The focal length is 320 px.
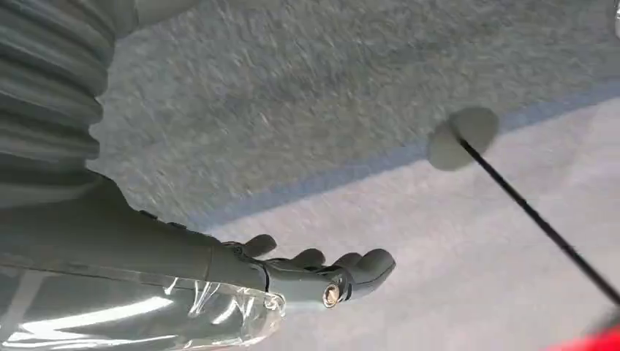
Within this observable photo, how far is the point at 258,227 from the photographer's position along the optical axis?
122.5 centimetres
